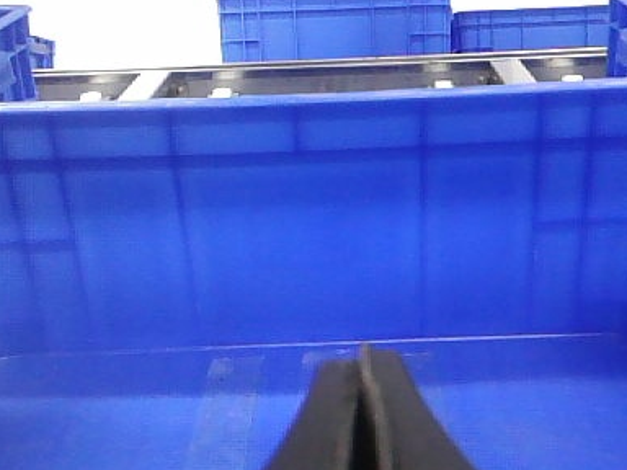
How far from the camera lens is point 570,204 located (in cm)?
45.9

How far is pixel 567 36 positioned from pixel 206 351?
1.56 meters

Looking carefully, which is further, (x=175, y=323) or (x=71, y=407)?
(x=175, y=323)

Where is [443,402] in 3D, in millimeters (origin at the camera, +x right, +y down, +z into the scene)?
(73, 93, 453)

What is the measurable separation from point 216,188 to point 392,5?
1.12 m

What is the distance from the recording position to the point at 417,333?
499 mm

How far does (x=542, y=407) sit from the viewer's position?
44.3 cm

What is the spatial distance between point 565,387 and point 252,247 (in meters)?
0.20

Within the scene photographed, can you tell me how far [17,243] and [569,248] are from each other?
1.062 feet

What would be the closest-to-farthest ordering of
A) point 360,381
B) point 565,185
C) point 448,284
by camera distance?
point 360,381
point 565,185
point 448,284

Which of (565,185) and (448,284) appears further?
(448,284)

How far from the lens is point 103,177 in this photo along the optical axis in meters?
0.46

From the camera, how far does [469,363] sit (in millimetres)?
480

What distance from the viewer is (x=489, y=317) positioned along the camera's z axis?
493 mm

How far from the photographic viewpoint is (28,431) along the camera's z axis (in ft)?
1.48

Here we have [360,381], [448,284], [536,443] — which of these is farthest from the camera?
[448,284]

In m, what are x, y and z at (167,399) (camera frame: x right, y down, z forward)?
(-0.083, 0.094, 0.470)

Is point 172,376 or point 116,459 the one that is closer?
point 116,459

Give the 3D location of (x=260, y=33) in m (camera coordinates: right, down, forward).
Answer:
(-0.100, -0.380, 1.502)

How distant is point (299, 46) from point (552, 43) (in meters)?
0.67

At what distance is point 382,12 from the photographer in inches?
58.58

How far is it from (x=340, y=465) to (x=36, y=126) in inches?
15.89

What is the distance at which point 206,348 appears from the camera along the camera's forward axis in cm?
50.7
